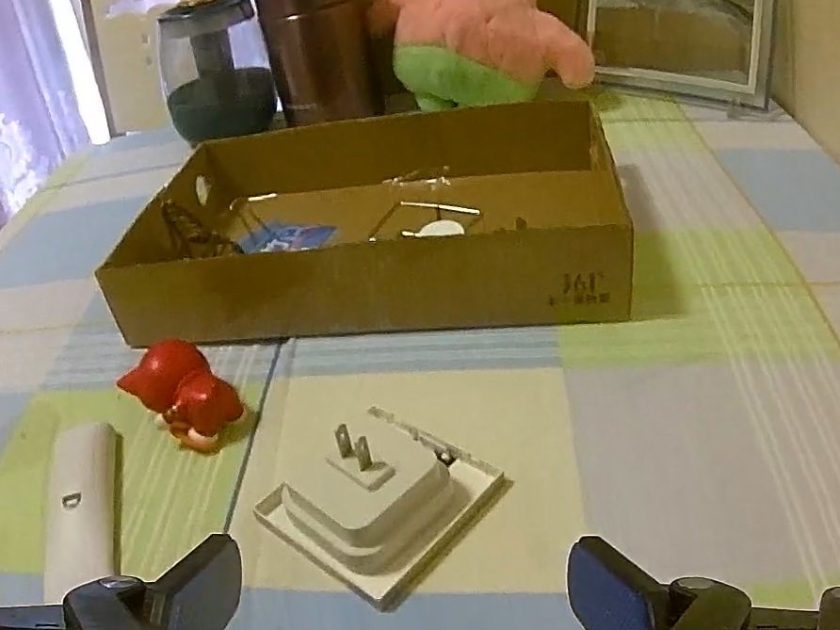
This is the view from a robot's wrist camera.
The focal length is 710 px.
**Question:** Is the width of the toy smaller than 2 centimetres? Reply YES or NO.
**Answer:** NO

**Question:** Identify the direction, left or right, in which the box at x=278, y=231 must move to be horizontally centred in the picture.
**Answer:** right

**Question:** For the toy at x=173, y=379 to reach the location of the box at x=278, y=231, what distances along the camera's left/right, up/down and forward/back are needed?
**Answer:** 3.9 centimetres right, 10.6 centimetres up and 10.9 centimetres forward

